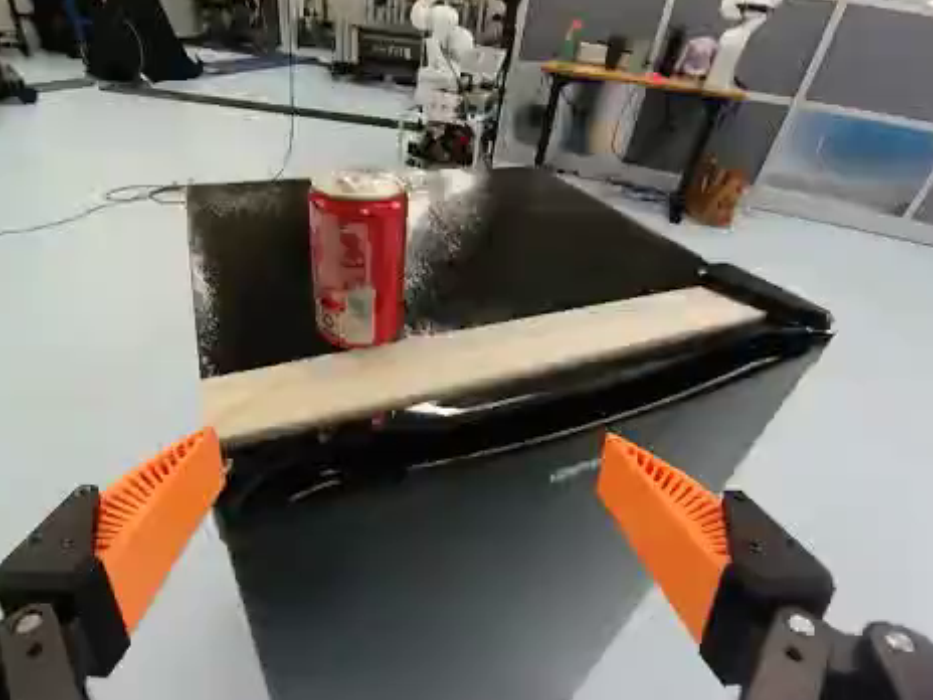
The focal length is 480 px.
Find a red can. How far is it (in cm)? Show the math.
Pixel: (358, 262)
Edge pixels: (310, 260), (405, 260)
Span in pixels = 405 − 310 = 95 px
Actual span ≈ 5.6 cm
Distance = focal length × actual span ÷ span in pixels = 480 × 5.6 ÷ 95 = 28.3 cm
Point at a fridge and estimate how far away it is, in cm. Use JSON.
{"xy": [437, 578], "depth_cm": 35.0}
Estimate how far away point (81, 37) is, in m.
5.06
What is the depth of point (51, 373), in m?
1.34
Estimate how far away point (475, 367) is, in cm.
31.0
